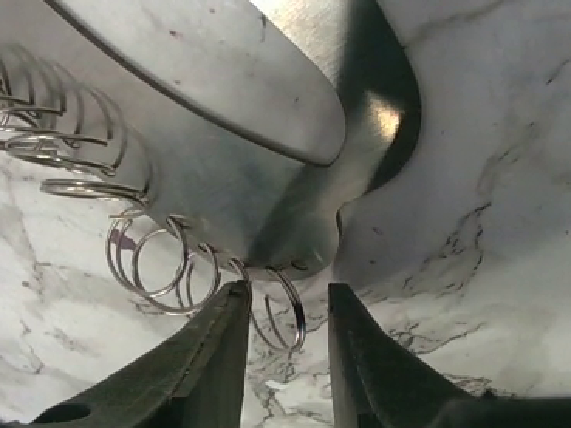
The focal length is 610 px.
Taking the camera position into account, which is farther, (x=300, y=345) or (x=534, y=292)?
(x=300, y=345)

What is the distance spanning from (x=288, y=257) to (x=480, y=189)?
0.170 ft

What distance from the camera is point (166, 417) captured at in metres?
0.073

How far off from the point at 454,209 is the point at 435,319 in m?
0.041

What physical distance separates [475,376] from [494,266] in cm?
4.9

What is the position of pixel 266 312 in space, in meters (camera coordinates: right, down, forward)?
(-0.005, 0.028, 0.172)

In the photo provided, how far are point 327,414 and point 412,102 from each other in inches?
5.55

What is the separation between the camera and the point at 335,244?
13.9 centimetres

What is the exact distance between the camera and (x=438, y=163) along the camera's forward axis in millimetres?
113

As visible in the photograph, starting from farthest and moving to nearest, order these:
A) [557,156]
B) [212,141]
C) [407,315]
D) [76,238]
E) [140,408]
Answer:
[76,238]
[407,315]
[212,141]
[557,156]
[140,408]

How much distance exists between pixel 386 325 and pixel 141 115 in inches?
3.20

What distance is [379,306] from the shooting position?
0.503 feet

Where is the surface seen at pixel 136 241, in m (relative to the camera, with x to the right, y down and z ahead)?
(-0.040, 0.008, 0.165)

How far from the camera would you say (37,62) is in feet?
0.412

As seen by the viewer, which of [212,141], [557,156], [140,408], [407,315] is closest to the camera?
[140,408]

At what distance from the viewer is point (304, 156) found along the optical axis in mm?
122

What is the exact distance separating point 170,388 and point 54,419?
1.6 centimetres

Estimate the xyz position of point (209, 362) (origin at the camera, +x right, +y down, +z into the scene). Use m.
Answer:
(-0.012, 0.023, 0.095)

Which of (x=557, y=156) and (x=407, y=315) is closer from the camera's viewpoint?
(x=557, y=156)

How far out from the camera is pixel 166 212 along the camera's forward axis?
15.1 centimetres

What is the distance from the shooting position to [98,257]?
0.586 ft

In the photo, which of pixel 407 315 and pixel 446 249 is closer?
pixel 446 249

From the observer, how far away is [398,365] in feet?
0.296
